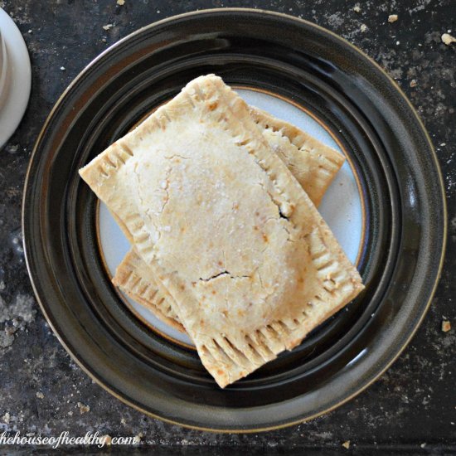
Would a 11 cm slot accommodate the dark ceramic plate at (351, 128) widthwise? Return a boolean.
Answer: False
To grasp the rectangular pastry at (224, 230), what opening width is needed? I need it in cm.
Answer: 8.3 cm.
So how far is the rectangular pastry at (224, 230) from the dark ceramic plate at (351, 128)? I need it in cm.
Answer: 9.8 cm.
